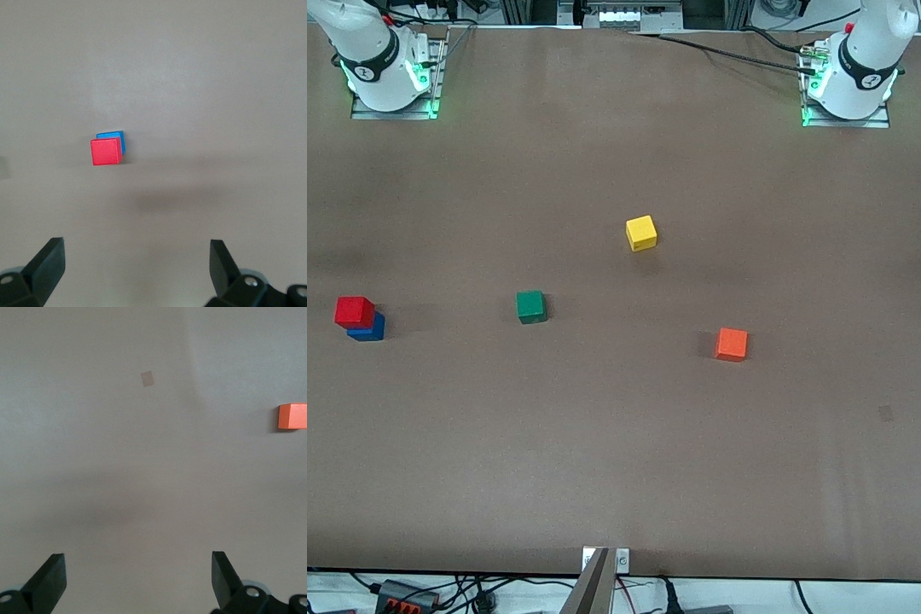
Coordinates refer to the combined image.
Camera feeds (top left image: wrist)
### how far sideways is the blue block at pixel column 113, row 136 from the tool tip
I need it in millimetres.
Left 73 millimetres.

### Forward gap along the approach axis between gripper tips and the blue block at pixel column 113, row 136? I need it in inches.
14.1 inches.

